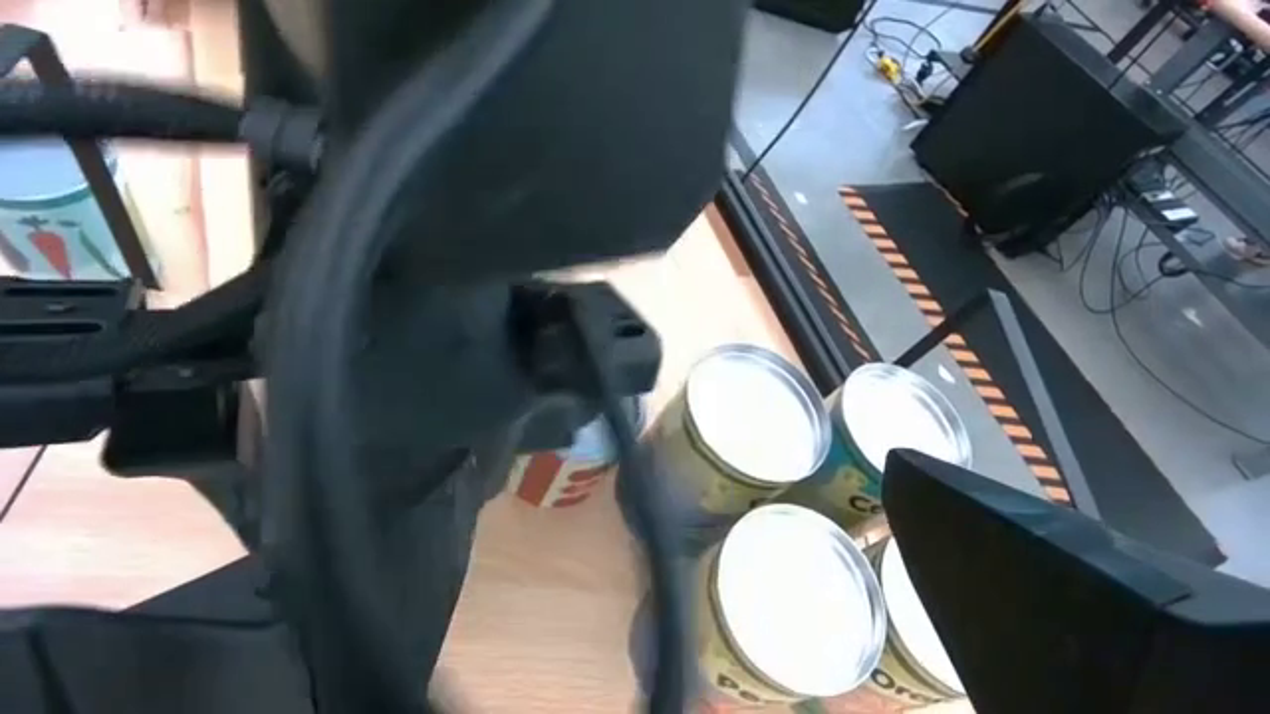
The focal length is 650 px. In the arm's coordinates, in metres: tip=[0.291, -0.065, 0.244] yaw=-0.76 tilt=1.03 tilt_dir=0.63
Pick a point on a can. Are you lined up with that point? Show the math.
Can: pixel (893, 413)
Going straight down, the gripper lands at: (505, 693)
Offset right in the picture ~ 0.154 m
Offset up in the picture ~ 0.112 m
Picture right, in the arm's axes = (cos(yaw), sin(yaw)) = (cos(-0.76), sin(-0.76)) = (0.725, -0.689)
Picture up, in the arm's axes = (-sin(yaw), cos(yaw)) = (0.689, 0.725)
Move = offset right * picture right + offset up * picture up = 0.154 * (0.725, -0.689) + 0.112 * (0.689, 0.725) = (0.189, -0.025) m
New position = tip + move = (0.291, -0.065) + (0.189, -0.025) = (0.480, -0.090) m
Length of the move = sqrt(0.189**2 + (-0.025)**2) = 0.191 m
Lined up (within 0.02 m)? 0.191 >= 0.02, so no
